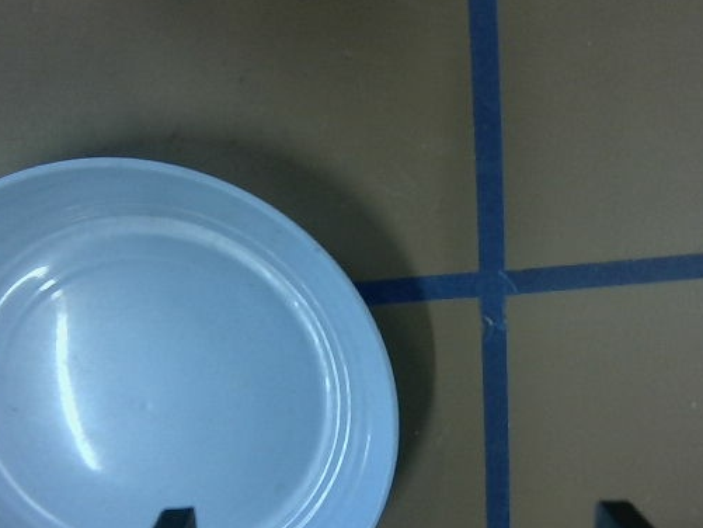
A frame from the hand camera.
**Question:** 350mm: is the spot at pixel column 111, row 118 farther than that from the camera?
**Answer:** Nope

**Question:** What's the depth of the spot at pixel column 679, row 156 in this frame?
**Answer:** Around 242mm

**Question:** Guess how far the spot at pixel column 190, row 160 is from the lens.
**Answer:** Around 241mm

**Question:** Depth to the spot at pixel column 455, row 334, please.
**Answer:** Around 256mm

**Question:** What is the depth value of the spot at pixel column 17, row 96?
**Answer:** Around 236mm

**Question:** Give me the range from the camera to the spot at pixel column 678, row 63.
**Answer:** Around 234mm

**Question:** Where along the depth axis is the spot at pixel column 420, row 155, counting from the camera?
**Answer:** Around 241mm

